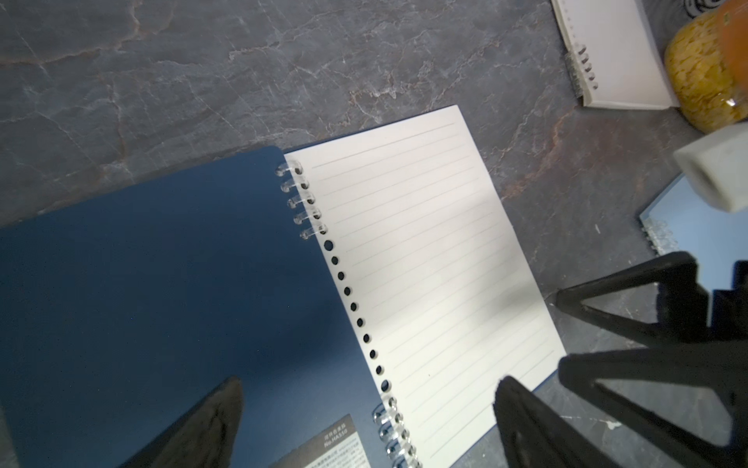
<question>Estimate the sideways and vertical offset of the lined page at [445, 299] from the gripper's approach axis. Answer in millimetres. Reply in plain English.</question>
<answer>The alignment correction needed for the lined page at [445, 299] in the gripper's own frame is 51 millimetres to the right and 30 millimetres down.</answer>
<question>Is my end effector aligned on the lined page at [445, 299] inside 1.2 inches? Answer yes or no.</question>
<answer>No</answer>
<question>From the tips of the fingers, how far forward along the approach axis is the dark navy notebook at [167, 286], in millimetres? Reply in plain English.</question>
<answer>Only counting the approach direction, the dark navy notebook at [167, 286] is forward of the fingertip plane by 44 millimetres.</answer>
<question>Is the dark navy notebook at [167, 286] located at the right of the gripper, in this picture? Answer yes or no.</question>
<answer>No</answer>
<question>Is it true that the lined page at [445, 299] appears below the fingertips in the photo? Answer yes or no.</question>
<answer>No.</answer>
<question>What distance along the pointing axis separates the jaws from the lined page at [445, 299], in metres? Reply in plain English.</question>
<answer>Moving straight along its axis, the tool tip reaches the level of the lined page at [445, 299] after 0.081 metres.</answer>
